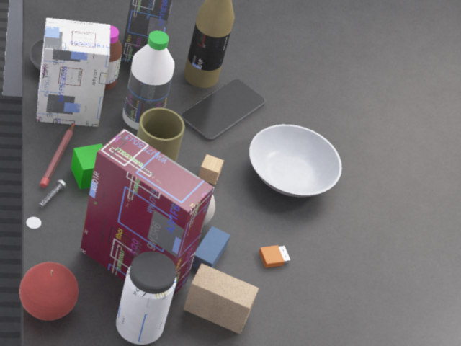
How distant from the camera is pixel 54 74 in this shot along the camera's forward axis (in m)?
1.692

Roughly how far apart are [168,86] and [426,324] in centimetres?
53.8

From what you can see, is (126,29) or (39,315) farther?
(126,29)

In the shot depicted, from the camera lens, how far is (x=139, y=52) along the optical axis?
172.2 centimetres

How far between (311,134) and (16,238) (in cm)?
84.2

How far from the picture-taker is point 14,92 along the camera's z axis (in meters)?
2.657

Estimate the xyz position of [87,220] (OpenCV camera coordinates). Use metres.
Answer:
(-0.200, 0.067, 1.560)

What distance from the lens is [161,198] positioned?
143.7cm

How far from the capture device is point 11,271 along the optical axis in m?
2.326

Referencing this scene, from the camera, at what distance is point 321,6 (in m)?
2.113

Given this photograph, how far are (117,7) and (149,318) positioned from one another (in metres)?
0.716

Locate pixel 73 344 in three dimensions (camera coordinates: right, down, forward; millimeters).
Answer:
(-212, 232, 1505)

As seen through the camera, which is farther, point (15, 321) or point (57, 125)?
point (15, 321)

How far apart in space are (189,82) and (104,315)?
0.507 metres

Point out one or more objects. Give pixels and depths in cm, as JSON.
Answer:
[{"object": "bottle", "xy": [148, 78], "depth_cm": 171.5}, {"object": "pencil", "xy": [57, 157], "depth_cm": 170.9}]

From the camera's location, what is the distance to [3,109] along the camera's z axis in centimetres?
262.8

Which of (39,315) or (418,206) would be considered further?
(418,206)

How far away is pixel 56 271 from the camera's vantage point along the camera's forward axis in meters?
1.491
